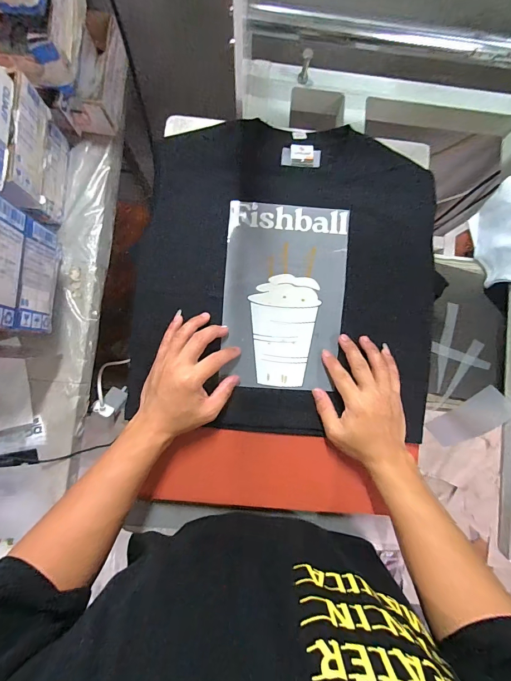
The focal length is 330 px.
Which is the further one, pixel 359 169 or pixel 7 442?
pixel 7 442

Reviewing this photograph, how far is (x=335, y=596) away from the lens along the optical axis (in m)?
0.279

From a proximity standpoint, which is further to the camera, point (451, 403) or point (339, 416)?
point (451, 403)

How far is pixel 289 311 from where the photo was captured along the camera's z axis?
46.3cm

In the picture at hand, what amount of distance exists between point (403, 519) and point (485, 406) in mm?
260

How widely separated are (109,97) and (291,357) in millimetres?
522

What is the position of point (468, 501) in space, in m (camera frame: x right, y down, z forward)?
(0.831, 0.625, 1.298)

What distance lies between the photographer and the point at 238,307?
0.460m

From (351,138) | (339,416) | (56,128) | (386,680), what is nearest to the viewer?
(386,680)

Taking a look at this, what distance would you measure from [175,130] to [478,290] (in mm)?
544

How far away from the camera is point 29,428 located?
22.15 inches

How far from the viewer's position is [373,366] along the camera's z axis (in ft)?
1.437

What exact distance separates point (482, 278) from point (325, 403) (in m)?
0.359

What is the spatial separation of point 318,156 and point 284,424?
0.390 meters

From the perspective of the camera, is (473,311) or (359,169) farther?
(473,311)

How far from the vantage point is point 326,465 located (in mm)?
459

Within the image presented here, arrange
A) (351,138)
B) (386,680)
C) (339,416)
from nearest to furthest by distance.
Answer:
1. (386,680)
2. (339,416)
3. (351,138)

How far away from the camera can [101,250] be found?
601mm

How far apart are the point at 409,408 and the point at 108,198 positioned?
0.613 meters

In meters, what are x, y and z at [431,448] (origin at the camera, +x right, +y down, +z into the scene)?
(0.653, 0.403, 1.239)

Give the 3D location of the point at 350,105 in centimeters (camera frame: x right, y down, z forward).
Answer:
(17.3, -42.8, 60.8)

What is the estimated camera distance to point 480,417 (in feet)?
1.758

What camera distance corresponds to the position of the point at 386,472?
15.82 inches
